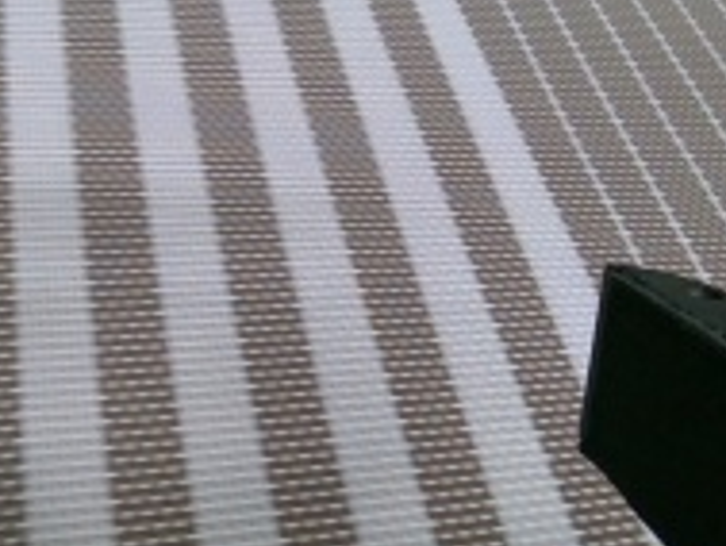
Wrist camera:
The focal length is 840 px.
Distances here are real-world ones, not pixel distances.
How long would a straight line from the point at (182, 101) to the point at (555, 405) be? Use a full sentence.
The point at (555, 405) lies at a distance from the point at (182, 101) of about 0.085 metres.
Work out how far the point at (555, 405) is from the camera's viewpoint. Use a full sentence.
The range from the camera to the point at (555, 405) is 0.143 metres.
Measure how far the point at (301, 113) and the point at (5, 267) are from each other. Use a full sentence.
The estimated distance from the point at (5, 267) to the point at (301, 113) is 0.066 metres.
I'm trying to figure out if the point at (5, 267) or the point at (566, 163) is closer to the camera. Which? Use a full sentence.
Of the point at (5, 267) and the point at (566, 163), the shallower in depth is the point at (5, 267).
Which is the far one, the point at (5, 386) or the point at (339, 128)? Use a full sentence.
Comparing the point at (339, 128) and the point at (5, 386), the more distant object is the point at (339, 128).
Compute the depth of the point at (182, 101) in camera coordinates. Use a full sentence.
The point at (182, 101) lies at roughly 0.155 metres from the camera.
